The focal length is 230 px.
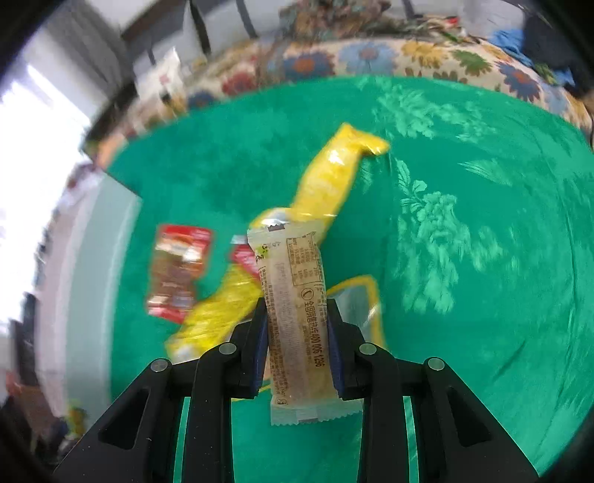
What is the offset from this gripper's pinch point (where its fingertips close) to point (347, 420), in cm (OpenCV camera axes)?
(4.6, 11.8, 2.6)

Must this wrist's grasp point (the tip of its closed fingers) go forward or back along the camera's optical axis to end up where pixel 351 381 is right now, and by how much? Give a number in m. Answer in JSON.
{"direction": "back", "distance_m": 0.065}

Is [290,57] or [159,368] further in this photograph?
[290,57]

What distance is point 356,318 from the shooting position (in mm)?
173

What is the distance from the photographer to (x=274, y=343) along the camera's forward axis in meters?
0.105

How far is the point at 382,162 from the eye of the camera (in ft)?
0.767

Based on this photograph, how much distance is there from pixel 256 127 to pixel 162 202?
0.675 ft

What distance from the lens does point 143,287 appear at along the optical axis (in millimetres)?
296

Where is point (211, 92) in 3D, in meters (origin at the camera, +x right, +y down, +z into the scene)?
(-0.295, -0.543, 0.647)

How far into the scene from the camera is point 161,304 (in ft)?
0.868

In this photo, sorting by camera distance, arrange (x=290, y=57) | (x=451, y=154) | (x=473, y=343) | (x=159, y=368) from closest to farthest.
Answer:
(x=159, y=368)
(x=473, y=343)
(x=451, y=154)
(x=290, y=57)

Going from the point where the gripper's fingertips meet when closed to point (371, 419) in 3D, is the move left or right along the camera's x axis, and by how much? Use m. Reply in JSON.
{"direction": "right", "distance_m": 0.019}

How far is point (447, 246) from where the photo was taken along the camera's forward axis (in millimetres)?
180

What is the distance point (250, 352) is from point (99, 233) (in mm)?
389

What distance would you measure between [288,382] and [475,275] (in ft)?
0.600

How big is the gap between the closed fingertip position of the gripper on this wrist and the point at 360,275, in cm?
9.4

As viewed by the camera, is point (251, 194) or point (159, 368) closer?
point (159, 368)

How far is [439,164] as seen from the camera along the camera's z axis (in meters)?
0.209

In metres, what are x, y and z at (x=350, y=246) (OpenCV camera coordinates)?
(0.053, 0.001, 0.215)

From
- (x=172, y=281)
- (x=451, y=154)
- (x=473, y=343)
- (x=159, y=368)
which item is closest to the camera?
(x=159, y=368)

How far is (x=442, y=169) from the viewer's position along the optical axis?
0.674 feet

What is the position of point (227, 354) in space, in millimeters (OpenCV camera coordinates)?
(-24, 39, 73)

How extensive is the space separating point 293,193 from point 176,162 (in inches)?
11.17

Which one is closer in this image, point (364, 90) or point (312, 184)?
point (312, 184)

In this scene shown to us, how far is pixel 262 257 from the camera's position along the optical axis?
12.2cm

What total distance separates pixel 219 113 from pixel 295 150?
0.243m

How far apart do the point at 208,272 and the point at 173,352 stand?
0.361 ft
